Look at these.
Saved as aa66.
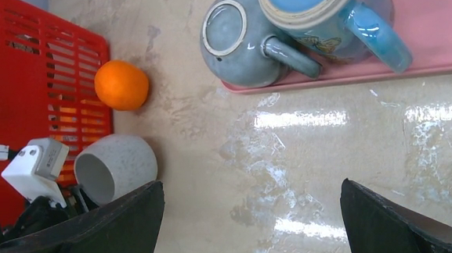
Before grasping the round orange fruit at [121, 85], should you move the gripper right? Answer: no
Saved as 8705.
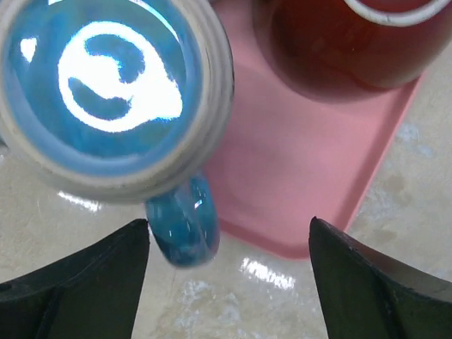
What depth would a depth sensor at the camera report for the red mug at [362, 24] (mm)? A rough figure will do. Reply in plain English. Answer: 137 mm from the camera.
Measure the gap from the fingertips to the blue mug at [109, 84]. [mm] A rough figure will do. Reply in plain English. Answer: Close to 75 mm.
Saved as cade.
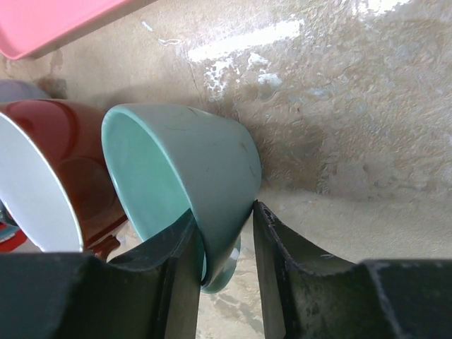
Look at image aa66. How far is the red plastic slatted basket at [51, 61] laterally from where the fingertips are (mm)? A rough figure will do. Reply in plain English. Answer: Approximately 297 mm left.
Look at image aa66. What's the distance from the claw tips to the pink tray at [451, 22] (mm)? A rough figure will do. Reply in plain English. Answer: The fingertips are 243 mm from the pink tray at [451, 22].
